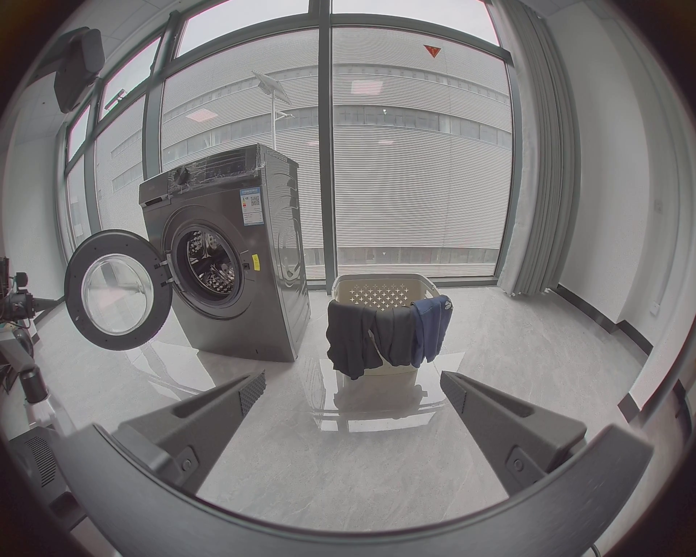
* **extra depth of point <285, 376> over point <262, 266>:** 14 cm
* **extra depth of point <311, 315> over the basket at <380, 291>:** 30 cm
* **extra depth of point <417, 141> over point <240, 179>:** 61 cm
